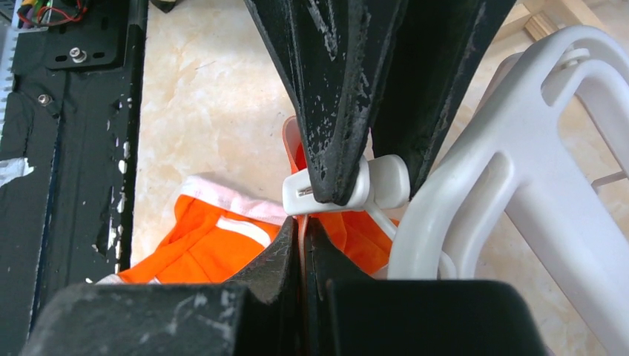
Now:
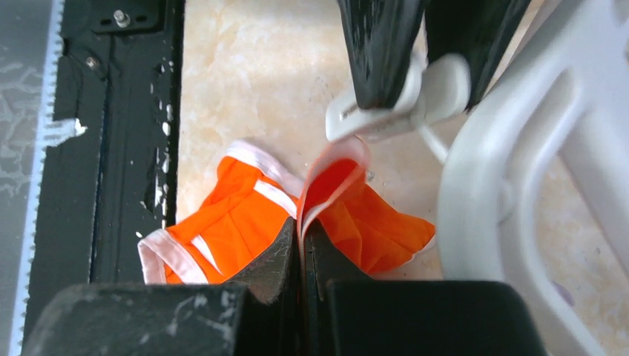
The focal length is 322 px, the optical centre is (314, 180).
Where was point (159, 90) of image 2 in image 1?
[116, 126]
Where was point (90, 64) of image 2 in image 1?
[43, 101]
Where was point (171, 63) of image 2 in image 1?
[130, 99]
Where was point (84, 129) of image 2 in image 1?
[32, 168]
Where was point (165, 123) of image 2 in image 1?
[122, 161]
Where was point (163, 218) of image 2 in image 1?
[116, 262]
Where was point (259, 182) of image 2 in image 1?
[221, 219]
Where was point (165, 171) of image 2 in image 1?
[120, 211]
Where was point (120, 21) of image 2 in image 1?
[76, 57]
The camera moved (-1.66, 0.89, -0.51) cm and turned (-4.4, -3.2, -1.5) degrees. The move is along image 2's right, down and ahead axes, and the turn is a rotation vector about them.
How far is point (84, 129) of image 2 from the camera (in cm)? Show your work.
Match in image 1: (32, 168)
Lens distortion: small
Without the rotation = (32, 168) rotated by (4.4, 3.2, 1.5) degrees = (61, 137)
Shift in x = 61 - 84 = -23 px
Pixels from centre = 61 - 314 = -253 px
Depth = (focal length · move right - pixels from centre · move ahead) / shift = (322 · (-1.66) - (-253) · (-0.51)) / (-23) = (-534.52 - 129.03) / (-23) = -663.55 / (-23) = 28.8 cm
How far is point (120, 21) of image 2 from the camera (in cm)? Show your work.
Match in image 1: (76, 57)
Lens distortion: small
Without the rotation = (76, 57) rotated by (4.4, 3.2, 1.5) degrees = (99, 27)
Shift in x = 99 - 120 = -21 px
Pixels from centre = 99 - 314 = -215 px
Depth = (focal length · move right - pixels from centre · move ahead) / shift = (322 · (-1.66) - (-215) · (-0.51)) / (-21) = (-534.52 - 109.65) / (-21) = -644.17 / (-21) = 30.7 cm
